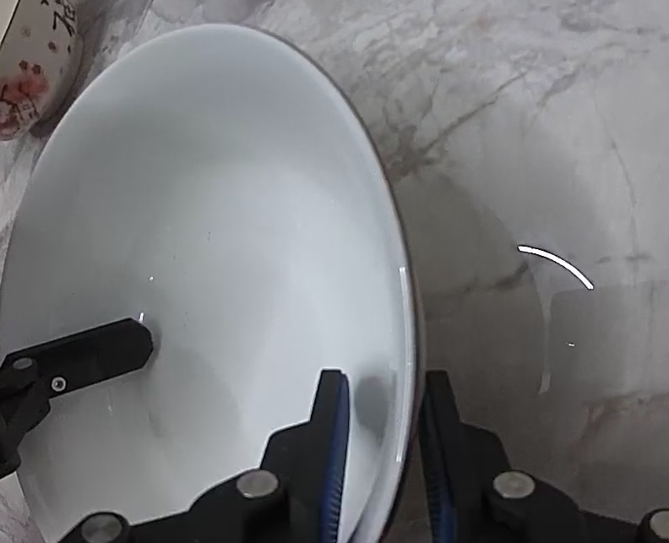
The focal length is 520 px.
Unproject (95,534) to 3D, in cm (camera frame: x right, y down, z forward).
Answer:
(-3.7, 4.0, 6.7)

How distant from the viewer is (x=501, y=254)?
12.4 cm

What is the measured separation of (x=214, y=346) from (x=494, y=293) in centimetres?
8.8

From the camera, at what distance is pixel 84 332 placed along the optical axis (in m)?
0.16

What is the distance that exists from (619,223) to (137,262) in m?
0.15

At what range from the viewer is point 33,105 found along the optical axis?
227mm

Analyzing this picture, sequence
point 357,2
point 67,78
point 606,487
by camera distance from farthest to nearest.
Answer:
point 67,78 → point 357,2 → point 606,487

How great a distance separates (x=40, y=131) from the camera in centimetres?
26.9

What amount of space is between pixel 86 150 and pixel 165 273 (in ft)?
0.16

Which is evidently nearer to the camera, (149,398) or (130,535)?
(130,535)

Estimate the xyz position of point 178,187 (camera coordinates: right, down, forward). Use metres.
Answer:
(-0.050, -0.026, 0.160)

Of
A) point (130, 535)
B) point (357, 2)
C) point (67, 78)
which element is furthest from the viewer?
point (67, 78)

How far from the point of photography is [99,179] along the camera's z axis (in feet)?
0.52

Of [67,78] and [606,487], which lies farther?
[67,78]

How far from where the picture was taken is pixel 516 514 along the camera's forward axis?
69mm

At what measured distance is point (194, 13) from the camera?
0.20 metres

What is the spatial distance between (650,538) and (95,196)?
0.18m

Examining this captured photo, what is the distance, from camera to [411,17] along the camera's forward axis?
145mm

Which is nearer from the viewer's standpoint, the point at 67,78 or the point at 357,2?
the point at 357,2

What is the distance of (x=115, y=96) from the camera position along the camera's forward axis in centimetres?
14.3

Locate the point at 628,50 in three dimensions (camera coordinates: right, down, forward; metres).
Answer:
(0.075, -0.058, 0.111)

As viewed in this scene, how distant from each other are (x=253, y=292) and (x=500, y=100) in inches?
3.53
